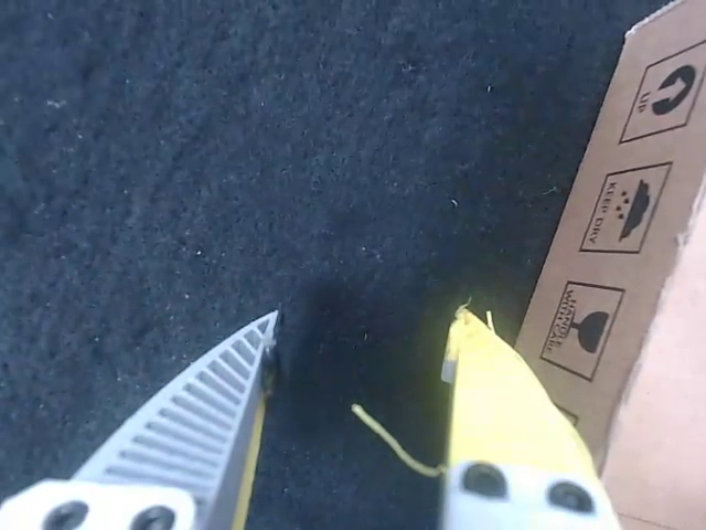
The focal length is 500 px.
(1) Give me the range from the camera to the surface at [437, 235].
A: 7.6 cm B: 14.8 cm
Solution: B
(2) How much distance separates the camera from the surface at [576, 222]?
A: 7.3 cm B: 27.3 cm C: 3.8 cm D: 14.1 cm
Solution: D
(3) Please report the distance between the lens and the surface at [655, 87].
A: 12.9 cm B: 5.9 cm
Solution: A
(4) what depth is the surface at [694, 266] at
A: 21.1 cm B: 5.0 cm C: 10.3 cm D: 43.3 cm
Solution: C
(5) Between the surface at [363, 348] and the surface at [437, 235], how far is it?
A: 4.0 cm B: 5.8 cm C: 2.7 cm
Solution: A
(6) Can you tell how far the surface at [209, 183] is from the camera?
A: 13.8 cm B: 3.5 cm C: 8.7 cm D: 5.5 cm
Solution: A
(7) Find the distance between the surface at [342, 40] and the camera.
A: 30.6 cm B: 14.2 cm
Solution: B
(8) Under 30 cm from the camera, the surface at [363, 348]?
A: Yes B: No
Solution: A
